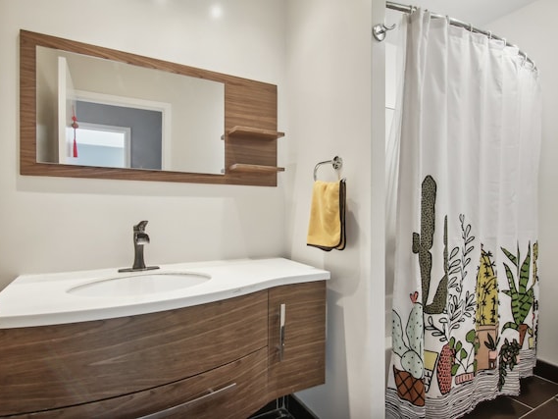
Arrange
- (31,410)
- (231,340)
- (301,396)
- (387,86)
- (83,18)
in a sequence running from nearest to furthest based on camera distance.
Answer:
(31,410) → (231,340) → (83,18) → (301,396) → (387,86)

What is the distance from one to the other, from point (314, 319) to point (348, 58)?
47.0 inches

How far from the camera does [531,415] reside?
5.59ft

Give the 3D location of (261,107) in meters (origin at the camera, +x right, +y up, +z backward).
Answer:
(-0.11, 0.61, -1.83)

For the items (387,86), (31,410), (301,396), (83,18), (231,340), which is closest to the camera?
(31,410)

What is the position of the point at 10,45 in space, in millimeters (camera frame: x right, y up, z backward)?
(-1120, 682, -1268)

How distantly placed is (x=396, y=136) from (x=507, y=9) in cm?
166

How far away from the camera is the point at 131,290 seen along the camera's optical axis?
4.42 feet

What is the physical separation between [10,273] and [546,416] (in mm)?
2757

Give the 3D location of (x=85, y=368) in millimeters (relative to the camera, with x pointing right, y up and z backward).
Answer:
(-551, -453, -870)

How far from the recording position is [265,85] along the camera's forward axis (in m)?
1.84

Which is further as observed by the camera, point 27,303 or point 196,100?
point 196,100

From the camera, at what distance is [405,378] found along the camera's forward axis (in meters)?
1.41

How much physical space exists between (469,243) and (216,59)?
1668mm

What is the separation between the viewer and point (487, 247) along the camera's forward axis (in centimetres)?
170

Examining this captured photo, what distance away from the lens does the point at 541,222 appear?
215 centimetres

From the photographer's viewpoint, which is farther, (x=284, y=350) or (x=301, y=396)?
(x=301, y=396)

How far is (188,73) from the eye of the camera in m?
1.62

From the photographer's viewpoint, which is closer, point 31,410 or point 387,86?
point 31,410

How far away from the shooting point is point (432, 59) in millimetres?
1464

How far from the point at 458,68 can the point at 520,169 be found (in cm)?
78

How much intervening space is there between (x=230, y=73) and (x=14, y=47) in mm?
961

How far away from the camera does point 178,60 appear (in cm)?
160
